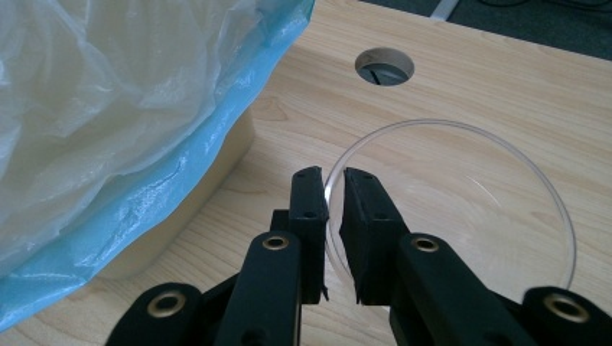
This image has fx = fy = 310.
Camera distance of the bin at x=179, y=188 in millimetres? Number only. 124
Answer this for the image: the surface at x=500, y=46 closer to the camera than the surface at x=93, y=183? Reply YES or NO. NO.
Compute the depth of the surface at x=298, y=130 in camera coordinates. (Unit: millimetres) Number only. 232
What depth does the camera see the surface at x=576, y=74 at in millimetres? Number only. 252
